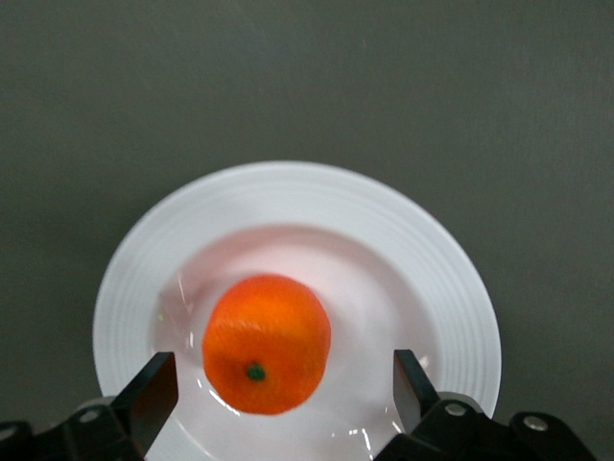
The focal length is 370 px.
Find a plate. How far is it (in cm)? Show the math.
Location: (395, 282)
Endpoints: (96, 311), (492, 311)
Apparent size = 492 − 96 = 396 px
Actual size ≈ 21.0 cm
Depth = focal length × actual size / apparent size = 370 × 21.0 / 396 = 19.6 cm
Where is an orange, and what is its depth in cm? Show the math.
Location: (267, 333)
Endpoints: (249, 412), (283, 276)
Apparent size = √((283 − 249)² + (412 − 276)²) = 140 px
Actual size ≈ 6.9 cm
Depth = focal length × actual size / apparent size = 370 × 6.9 / 140 = 18.2 cm
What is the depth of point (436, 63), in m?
0.193
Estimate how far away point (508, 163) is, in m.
0.199
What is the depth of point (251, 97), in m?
0.206
